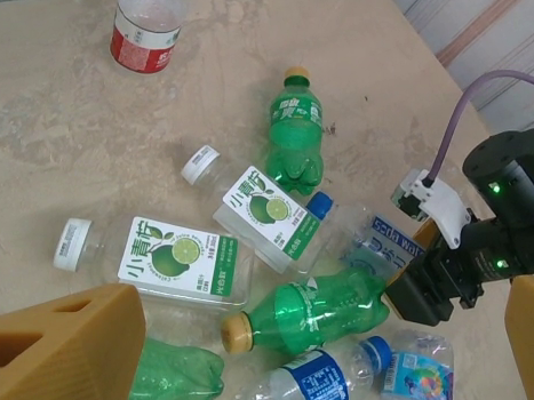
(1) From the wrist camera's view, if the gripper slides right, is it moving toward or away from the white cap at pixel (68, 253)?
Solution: away from
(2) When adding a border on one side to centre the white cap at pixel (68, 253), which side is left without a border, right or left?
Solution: right
